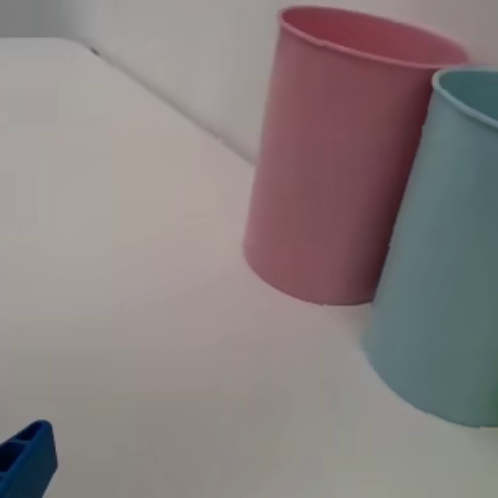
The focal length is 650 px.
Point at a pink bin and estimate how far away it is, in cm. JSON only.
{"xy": [345, 118], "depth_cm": 48.3}
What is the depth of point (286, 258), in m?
0.565
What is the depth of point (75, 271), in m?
0.549
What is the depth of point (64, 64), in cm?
100.6
